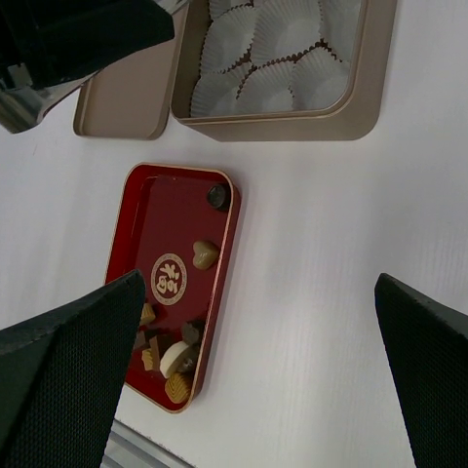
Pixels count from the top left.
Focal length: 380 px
Query: How far forward until the jaws are level with the red tray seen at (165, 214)? Measure in millimeters.
Result: 207
Query: The red tray is to the right of the end effector, true?
Result: Nope.
Query: Is 430 mm more than the distance from the fingertips to the tan heart seen at (207, 253)?
Result: Yep.
Query: Measured only along the gripper's pointing direction, how far away from the fingertips is the gold emblem? Measure in millimeters.
Result: 144
Query: Left or right: which way must the jaws travel to line up with the gold emblem?
Result: left
